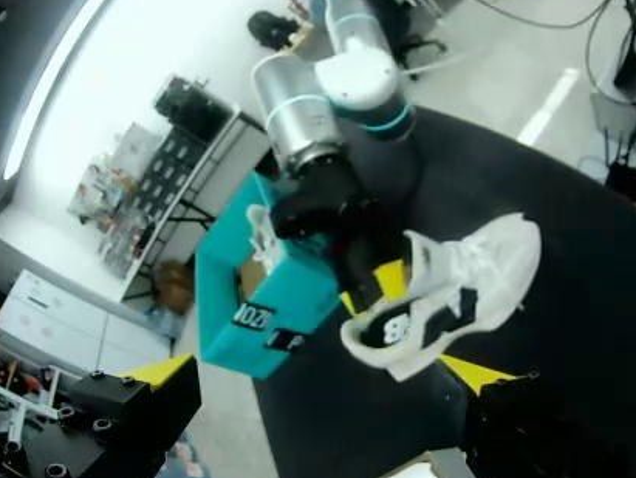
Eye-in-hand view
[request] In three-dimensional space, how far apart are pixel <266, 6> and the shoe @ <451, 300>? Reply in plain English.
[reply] Close to 3.23m.
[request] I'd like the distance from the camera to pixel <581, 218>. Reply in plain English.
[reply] 0.33m or so.
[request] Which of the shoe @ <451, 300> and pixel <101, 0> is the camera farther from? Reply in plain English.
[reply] Pixel <101, 0> sits farther back.
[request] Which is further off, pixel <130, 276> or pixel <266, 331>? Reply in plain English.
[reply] Pixel <130, 276> is deeper.
